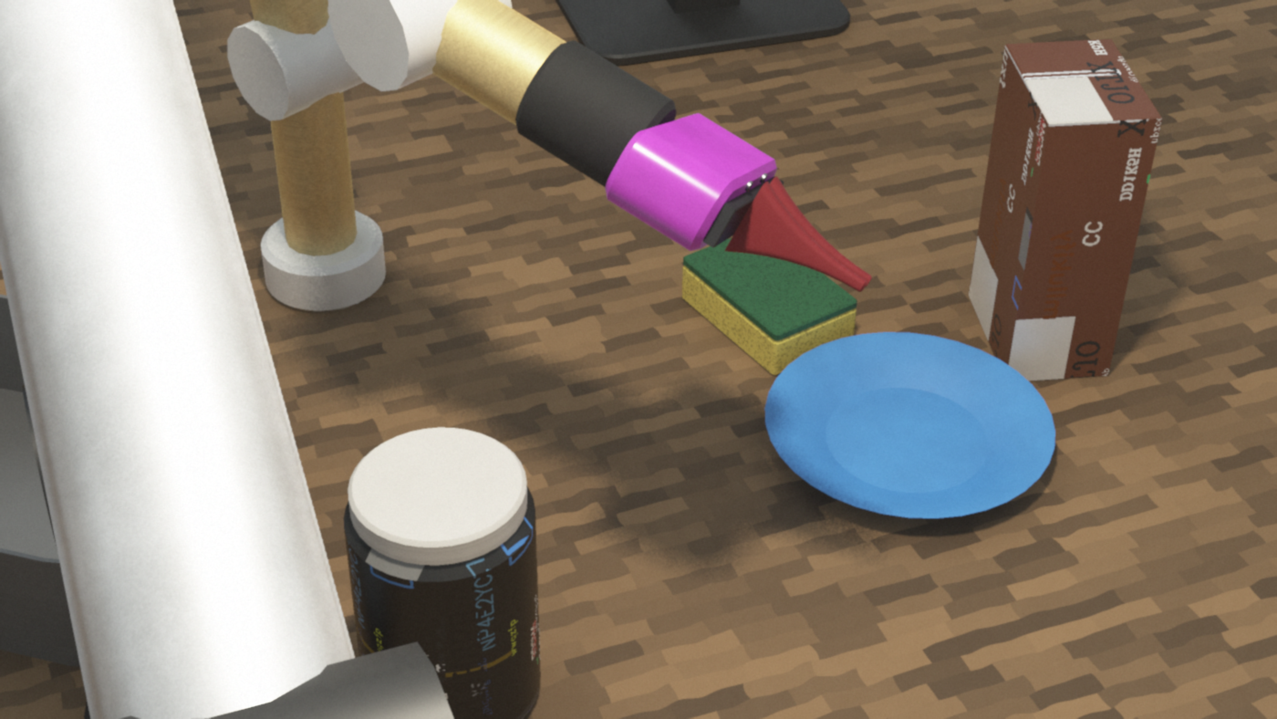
nearest to cam (the jar at <449, 565>|point <862, 242>): the jar at <449, 565>
distance camera to the sponge at <767, 304>: 116.7 centimeters
3D distance between the jar at <449, 565> and the sponge at <767, 304>: 37.6 centimeters
estimated depth of the plate at <909, 425>: 112.2 centimeters
camera range to the box at <1062, 206>: 108.3 centimeters
depth gap point <1054, 594> vs point <419, 693>: 62.4 centimeters
depth of point <1134, 190>: 108.2 centimeters
range to point <56, 106>: 47.5 centimeters
